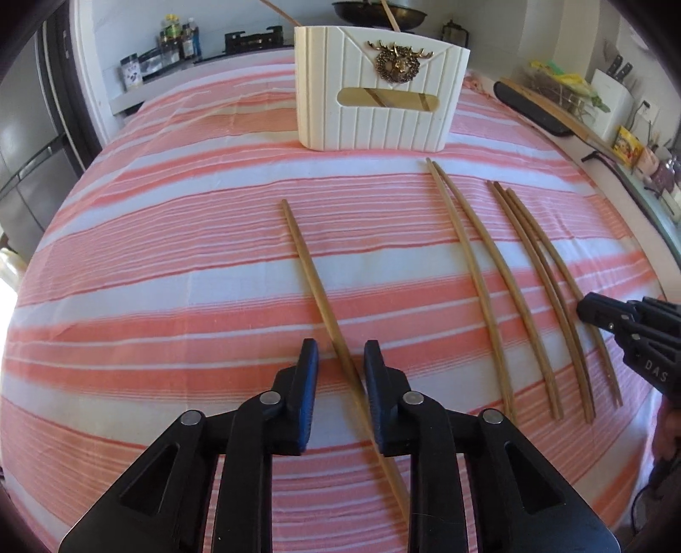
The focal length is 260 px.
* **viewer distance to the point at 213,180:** 0.200 metres
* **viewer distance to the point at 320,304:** 0.140 metres
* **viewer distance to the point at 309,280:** 0.148 metres
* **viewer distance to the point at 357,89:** 0.179 metres
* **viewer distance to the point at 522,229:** 0.183 metres
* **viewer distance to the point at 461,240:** 0.169 metres
